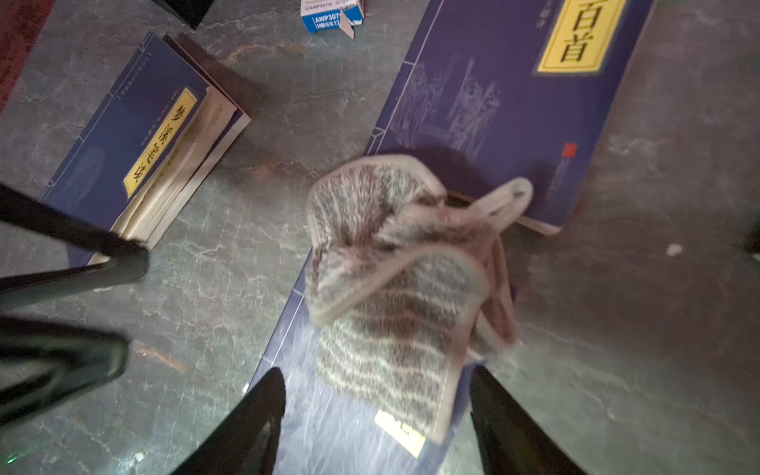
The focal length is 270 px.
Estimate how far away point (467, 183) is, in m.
0.168
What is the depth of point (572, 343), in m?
0.155
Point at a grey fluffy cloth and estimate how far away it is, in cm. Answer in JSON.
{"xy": [410, 299], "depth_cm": 13.5}
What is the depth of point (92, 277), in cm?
13.3
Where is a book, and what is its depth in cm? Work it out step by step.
Position in the image: (505, 88)
Endpoints: (414, 37), (606, 120)
Apparent size = sqrt((606 - 414)^2 + (120 - 37)^2) = 209 px
Real size: about 13.3 cm
Depth = focal length * real size / apparent size = 270 * 13.3 / 209 = 17.2 cm
